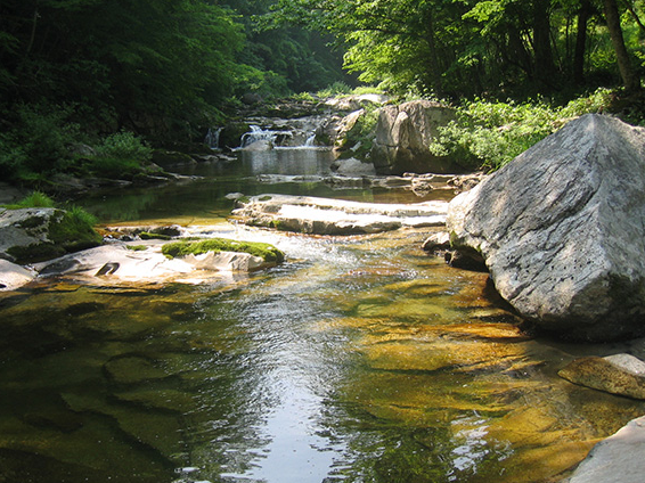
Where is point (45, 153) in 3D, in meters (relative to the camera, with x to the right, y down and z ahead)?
(-7.50, -2.38, 13.17)

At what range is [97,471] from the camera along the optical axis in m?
2.38

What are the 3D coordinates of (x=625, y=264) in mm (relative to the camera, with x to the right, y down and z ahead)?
(2133, 166, 3555)

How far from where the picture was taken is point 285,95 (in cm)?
4724

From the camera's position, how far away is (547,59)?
16.0 m

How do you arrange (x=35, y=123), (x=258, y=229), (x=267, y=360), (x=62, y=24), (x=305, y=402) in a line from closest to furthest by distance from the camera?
(x=305, y=402)
(x=267, y=360)
(x=258, y=229)
(x=35, y=123)
(x=62, y=24)

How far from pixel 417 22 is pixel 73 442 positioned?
56.2 feet

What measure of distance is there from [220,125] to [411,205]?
21.8 metres

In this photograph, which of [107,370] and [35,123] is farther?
[35,123]

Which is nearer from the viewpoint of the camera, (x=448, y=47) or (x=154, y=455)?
(x=154, y=455)

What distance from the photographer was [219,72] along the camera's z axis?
80.9ft

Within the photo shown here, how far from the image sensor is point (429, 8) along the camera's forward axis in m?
15.5

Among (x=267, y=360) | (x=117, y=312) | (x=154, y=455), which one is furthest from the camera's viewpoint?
(x=117, y=312)

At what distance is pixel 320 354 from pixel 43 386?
1924mm

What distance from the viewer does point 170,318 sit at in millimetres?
4569

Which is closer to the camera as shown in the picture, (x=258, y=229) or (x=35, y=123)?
(x=258, y=229)

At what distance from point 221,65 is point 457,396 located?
23.5 m

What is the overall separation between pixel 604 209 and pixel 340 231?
468 centimetres

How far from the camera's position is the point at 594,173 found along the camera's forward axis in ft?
13.7

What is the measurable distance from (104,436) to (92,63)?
18.9 meters

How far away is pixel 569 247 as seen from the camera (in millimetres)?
3842

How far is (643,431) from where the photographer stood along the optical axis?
97.6 inches

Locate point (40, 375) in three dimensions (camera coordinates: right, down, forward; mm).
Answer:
(-1969, 935, 3378)
